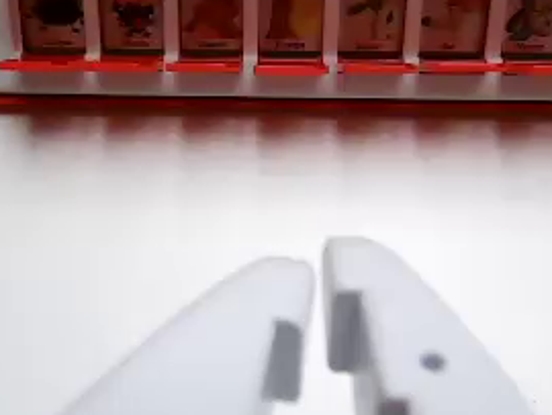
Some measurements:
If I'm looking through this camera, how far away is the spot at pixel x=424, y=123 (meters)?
That's 0.288 m.

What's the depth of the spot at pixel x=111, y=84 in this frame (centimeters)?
The spot at pixel x=111, y=84 sits about 27.9 cm away.

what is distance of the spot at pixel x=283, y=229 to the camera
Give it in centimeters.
Approximately 26.5 cm.

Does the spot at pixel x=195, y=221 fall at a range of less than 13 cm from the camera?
No

